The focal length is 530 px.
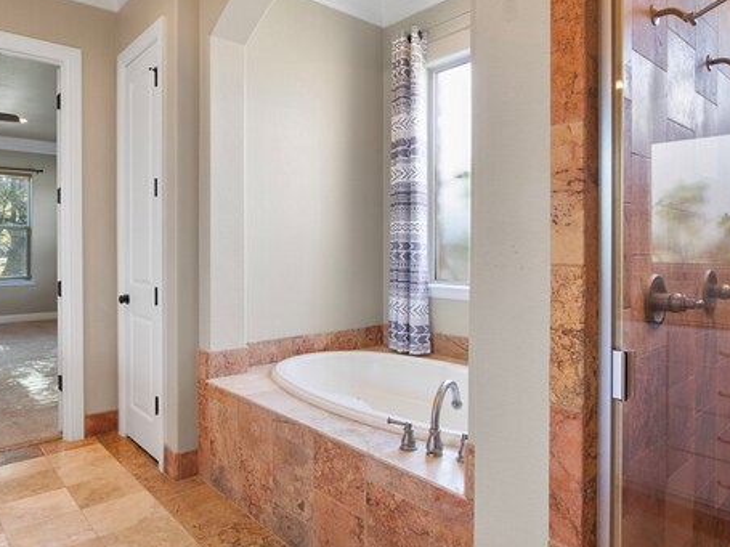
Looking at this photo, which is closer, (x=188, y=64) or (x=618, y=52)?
(x=618, y=52)

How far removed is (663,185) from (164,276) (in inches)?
87.7

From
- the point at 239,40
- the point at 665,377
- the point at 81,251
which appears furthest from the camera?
the point at 81,251

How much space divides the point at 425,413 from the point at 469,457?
162cm

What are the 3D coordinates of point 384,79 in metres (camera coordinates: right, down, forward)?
(0.13, -1.30, 3.52)

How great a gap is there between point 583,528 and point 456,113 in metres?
2.55

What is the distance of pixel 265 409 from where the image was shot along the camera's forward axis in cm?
218

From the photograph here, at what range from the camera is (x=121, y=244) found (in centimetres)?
320

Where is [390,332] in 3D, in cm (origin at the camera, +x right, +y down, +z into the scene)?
(16, 36, 325)

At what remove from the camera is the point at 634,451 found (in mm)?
1228

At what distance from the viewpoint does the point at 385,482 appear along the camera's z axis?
1621 mm

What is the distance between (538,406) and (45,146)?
28.1ft

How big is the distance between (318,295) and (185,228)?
96 cm

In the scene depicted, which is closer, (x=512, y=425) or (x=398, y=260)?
(x=512, y=425)

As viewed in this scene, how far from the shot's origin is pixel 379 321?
11.7ft

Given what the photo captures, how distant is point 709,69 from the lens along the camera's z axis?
149cm

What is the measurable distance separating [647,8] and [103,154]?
302 cm

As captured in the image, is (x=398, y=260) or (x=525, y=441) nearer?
(x=525, y=441)

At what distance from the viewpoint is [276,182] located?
3.04 m

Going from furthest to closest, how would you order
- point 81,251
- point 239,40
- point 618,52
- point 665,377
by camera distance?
point 81,251 → point 239,40 → point 665,377 → point 618,52

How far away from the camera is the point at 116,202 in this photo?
10.7 feet

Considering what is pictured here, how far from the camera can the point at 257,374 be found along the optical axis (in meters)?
2.74

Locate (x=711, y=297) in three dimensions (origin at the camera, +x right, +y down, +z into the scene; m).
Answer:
(1.01, 0.07, 1.56)
